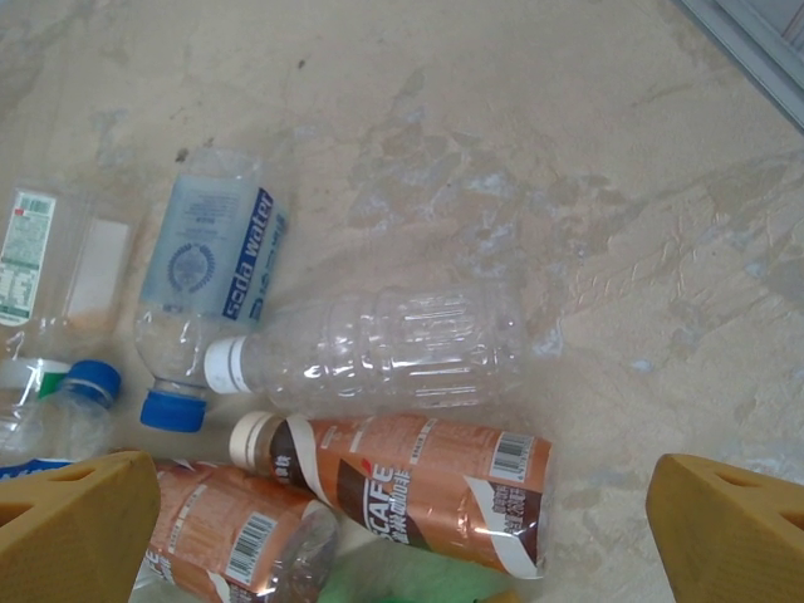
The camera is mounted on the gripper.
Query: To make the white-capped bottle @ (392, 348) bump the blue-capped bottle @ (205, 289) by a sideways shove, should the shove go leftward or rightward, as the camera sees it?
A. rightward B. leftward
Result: B. leftward
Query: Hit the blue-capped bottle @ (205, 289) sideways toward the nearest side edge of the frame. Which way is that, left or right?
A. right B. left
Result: B. left
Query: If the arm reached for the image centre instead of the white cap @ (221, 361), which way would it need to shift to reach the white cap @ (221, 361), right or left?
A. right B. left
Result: B. left
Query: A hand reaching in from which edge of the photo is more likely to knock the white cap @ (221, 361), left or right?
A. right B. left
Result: B. left
